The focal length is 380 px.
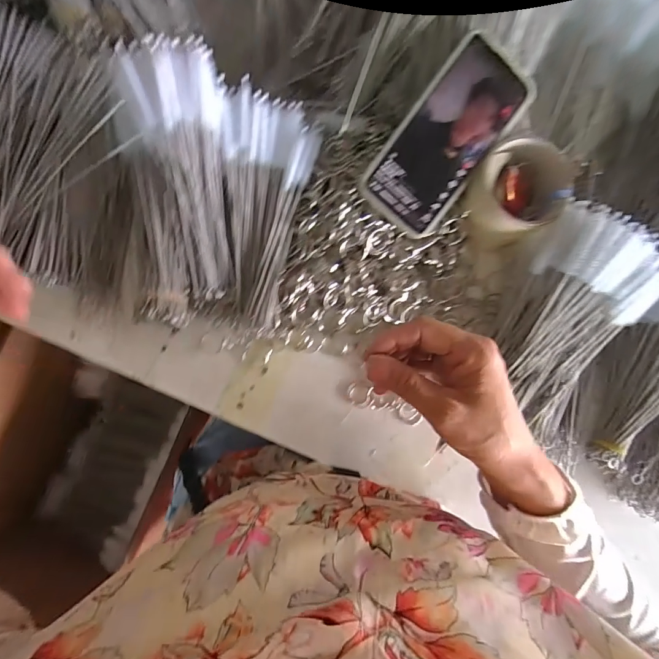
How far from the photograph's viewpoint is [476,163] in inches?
13.52

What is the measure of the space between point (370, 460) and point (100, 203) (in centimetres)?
36.0

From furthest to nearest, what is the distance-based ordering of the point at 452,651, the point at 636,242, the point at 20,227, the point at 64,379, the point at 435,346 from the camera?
the point at 64,379, the point at 20,227, the point at 636,242, the point at 435,346, the point at 452,651

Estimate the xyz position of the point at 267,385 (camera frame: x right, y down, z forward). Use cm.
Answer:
(-6.2, 5.6, 38.2)

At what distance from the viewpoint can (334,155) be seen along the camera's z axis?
361 mm

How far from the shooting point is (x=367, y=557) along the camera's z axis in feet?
0.747

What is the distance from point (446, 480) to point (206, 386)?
259mm

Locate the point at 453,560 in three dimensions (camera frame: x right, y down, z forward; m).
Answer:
(0.074, 0.139, 0.227)

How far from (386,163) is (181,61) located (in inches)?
7.14

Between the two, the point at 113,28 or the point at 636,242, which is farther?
the point at 113,28

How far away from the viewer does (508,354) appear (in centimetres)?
37.1

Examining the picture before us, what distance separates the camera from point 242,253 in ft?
1.177

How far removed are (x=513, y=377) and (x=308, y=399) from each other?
203 mm

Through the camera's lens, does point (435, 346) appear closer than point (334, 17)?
Yes

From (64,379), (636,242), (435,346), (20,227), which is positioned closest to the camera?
(435,346)

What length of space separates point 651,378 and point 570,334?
0.321ft

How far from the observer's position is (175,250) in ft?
1.122

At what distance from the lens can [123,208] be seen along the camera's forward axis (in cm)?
37.1

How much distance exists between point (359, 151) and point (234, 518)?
12.70 inches

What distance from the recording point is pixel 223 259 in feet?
1.171

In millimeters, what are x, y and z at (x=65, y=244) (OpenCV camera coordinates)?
(-242, -78, 353)

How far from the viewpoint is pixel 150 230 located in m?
0.337

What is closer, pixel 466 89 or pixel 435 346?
pixel 435 346
